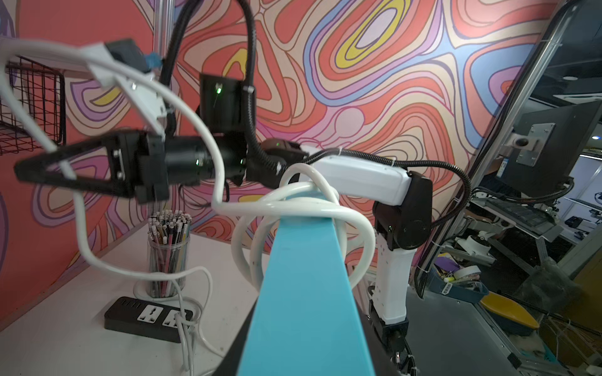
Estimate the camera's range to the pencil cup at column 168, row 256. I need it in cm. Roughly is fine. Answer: Estimated at 47 cm.
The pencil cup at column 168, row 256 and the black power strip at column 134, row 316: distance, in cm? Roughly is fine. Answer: It comes to 12 cm.
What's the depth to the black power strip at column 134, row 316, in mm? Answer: The black power strip at column 134, row 316 sits about 432 mm away.
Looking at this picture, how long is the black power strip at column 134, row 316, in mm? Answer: That's around 137 mm.
